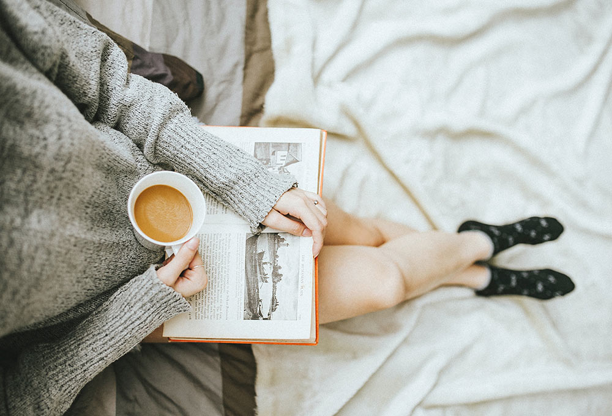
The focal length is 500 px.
Prompt: Need the closer of the open book and the patterned black sock seen at (x=517, y=231) to the camera.
Response: the open book

Prompt: What's the distance from my viewpoint to the white ceramic mug?
Response: 65 centimetres

Prompt: Longest side of the open book — how long?
Response: 31 centimetres

Prompt: teleop here, will the white ceramic mug fit between the pads at 21 centimetres open? True or false?
Response: true

Prompt: how far is the patterned black sock seen at (x=517, y=231) from the open book seen at (x=258, y=262) in real life
Response: 56 centimetres

